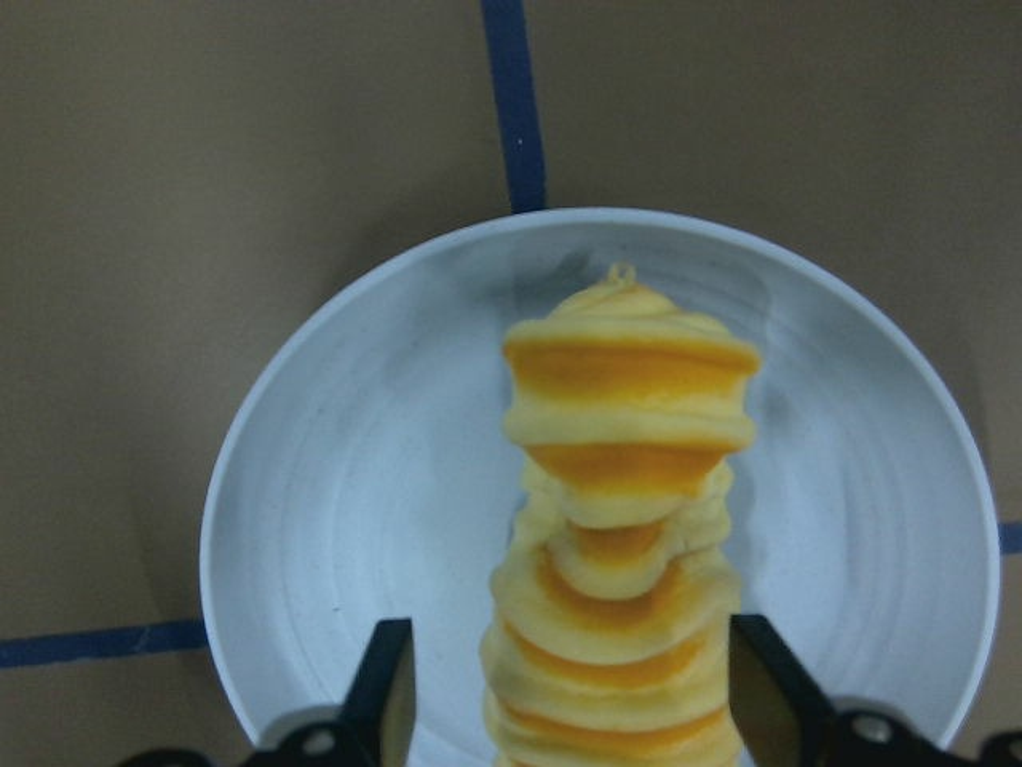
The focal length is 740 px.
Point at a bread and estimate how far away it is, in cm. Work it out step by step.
Pixel: (633, 480)
Edges: (517, 514), (729, 524)
Size in pixels = sqrt((729 - 517)**2 + (524 - 514)**2) = 212 px
True size ~ 4.9 cm
Depth = focal length * true size / size in pixels = 740 * 4.9 / 212 = 17.1 cm
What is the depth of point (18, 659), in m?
0.23
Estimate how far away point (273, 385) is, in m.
0.18
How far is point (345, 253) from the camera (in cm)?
19.6
